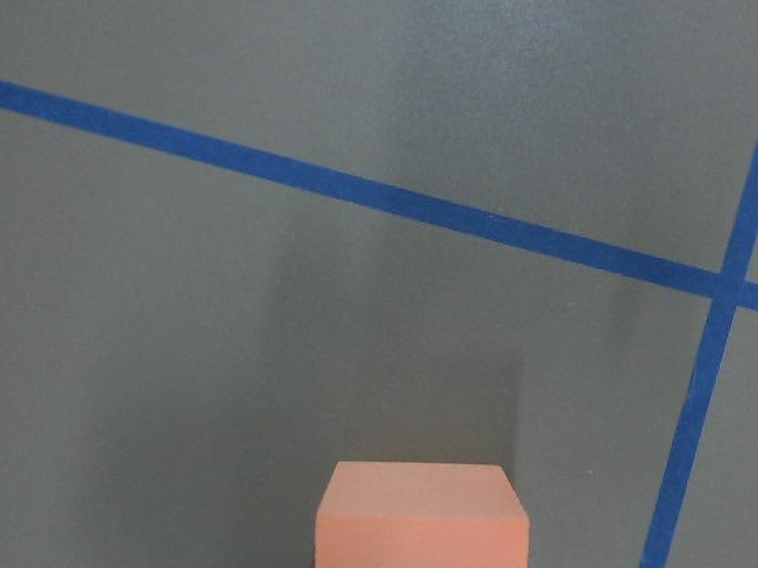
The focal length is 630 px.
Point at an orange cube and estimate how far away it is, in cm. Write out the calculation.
Pixel: (422, 542)
Edge pixels: (316, 557), (526, 562)
Span in pixels = sqrt((526 - 316)^2 + (562 - 557)^2) = 210 px
Real span: about 6.1 cm
Distance = focal length * real span / span in pixels = 630 * 6.1 / 210 = 18.3 cm
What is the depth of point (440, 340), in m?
0.24
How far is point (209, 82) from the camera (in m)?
0.24
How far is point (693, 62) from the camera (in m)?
0.24
